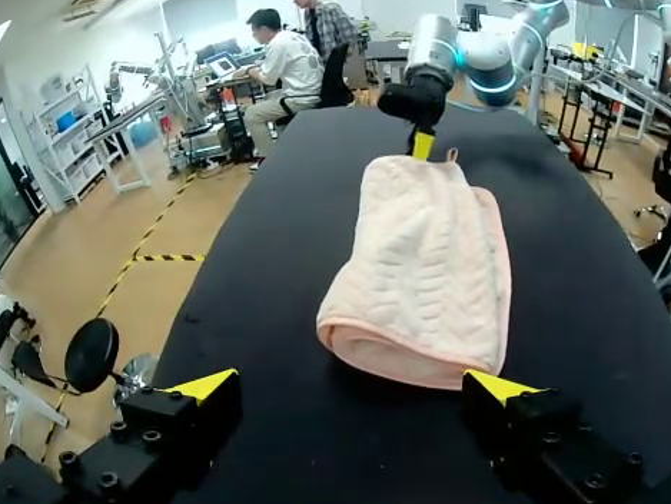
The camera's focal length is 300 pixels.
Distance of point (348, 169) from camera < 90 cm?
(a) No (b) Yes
(b)
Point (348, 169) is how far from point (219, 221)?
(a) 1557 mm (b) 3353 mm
(a)
